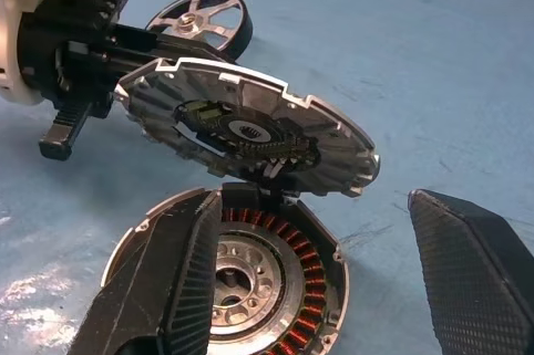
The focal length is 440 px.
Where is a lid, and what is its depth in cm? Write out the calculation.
Pixel: (227, 116)
Opposite edges: (116, 87), (379, 166)
Span in pixels = sqrt((379 - 116)^2 + (166 - 87)^2) = 275 px
True span: about 9.5 cm
Distance from the camera = focal length * true span / span in pixels = 440 * 9.5 / 275 = 15.2 cm
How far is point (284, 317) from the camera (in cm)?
16.7
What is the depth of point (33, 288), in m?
0.20
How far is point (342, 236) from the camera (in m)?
0.23
